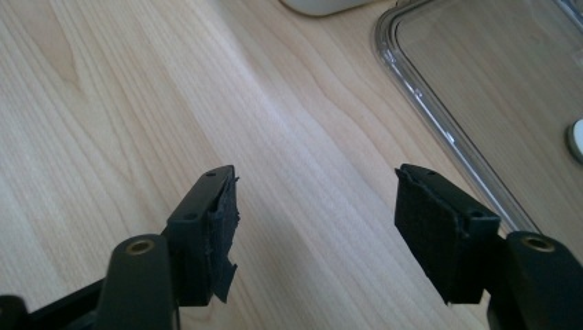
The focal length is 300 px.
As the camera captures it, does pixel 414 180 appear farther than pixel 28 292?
No

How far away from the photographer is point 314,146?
0.518 ft

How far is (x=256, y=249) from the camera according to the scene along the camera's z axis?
0.14m

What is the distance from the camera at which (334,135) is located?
0.535 feet

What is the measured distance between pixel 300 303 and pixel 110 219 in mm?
89

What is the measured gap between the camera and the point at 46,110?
130mm

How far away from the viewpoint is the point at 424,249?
0.08 metres

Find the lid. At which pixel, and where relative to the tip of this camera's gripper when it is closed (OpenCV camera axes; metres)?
[475,88], offset (0.116, -0.058, 0.089)

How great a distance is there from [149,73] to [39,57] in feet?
0.15

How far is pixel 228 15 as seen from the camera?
0.17 metres

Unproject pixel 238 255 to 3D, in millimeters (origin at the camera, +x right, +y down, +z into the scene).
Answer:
(-23, 40, 132)

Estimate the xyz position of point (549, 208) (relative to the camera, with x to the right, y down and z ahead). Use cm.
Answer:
(16.4, 2.8, 18.8)

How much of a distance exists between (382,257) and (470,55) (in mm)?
160

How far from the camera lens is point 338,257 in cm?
14.4

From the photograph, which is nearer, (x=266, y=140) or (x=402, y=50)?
(x=266, y=140)

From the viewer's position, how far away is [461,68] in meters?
0.20

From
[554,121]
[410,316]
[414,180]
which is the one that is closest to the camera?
[414,180]

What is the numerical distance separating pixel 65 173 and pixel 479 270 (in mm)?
151
